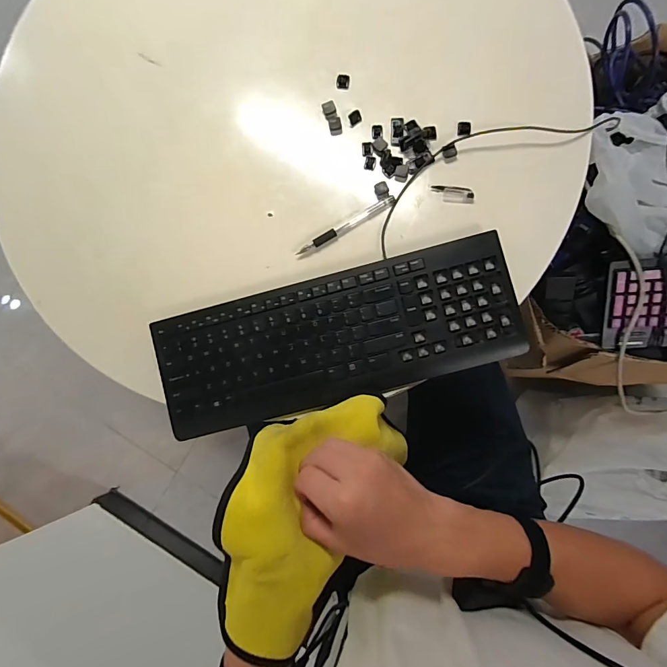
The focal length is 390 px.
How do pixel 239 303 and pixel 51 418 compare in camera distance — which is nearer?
pixel 239 303

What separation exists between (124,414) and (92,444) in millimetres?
135

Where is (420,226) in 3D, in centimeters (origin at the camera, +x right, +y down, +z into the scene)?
(10.6, -12.9, 47.2)

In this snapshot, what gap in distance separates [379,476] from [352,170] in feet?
1.186

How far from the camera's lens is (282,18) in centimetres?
53.7

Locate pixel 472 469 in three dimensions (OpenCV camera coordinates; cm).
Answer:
(21.3, 20.8, 59.1)

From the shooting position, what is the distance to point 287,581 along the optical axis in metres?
0.339

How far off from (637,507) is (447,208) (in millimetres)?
754

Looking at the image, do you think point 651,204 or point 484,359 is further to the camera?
point 651,204

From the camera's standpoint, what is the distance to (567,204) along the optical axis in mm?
452

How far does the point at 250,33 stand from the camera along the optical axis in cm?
54.0

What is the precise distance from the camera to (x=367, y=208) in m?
0.478

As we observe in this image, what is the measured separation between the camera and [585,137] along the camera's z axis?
45.9cm

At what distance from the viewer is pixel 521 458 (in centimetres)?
59.1

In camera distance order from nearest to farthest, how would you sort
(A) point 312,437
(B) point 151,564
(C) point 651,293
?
(A) point 312,437 → (C) point 651,293 → (B) point 151,564

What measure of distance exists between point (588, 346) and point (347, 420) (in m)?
0.495

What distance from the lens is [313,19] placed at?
0.532 meters

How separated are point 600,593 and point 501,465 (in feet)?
0.727

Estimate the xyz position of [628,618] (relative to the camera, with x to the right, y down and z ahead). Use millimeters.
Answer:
(277, 267, 355)

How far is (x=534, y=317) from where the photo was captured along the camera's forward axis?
670mm

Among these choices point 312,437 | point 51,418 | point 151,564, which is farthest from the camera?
point 51,418

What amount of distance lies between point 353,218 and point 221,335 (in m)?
0.212

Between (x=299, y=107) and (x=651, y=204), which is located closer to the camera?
(x=299, y=107)
